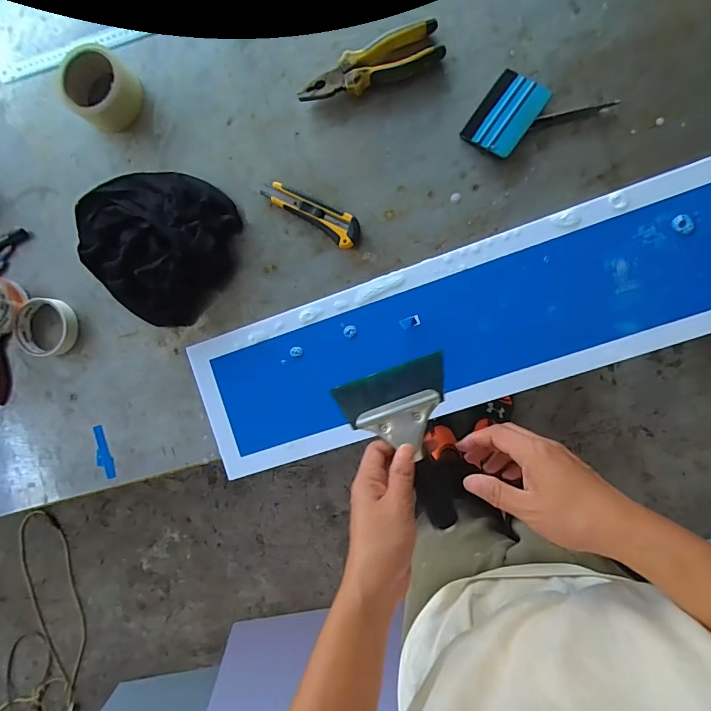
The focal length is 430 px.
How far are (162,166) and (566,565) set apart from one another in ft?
2.376

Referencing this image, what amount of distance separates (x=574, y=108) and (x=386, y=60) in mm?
245

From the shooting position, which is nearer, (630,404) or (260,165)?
(260,165)

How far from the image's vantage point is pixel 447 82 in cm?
56.1

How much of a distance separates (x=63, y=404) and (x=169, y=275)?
0.282m

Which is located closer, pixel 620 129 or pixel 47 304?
pixel 620 129

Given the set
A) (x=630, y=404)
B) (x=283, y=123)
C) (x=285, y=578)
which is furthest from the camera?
(x=285, y=578)

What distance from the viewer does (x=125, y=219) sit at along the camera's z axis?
59.1cm

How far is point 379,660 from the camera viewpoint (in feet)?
1.165

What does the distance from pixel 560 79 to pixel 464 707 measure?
0.661 m

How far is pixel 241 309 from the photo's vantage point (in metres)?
0.624

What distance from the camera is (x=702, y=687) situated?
0.259 m

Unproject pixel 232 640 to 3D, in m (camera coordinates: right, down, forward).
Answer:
(-0.385, 0.890, 1.360)

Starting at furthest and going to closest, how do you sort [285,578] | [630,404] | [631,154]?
1. [285,578]
2. [630,404]
3. [631,154]

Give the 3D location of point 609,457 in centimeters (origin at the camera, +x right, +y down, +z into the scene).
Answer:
(72.4, 29.0, 124.0)

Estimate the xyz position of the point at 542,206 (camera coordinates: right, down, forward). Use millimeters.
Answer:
(236, -188, 549)

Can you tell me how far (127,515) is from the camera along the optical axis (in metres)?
1.470

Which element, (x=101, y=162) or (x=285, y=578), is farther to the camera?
(x=285, y=578)

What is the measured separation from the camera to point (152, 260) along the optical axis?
574 millimetres

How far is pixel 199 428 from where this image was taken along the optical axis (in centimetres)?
63.3

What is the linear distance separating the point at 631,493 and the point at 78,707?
1.902m

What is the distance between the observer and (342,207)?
0.589 m

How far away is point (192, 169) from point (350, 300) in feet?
0.968
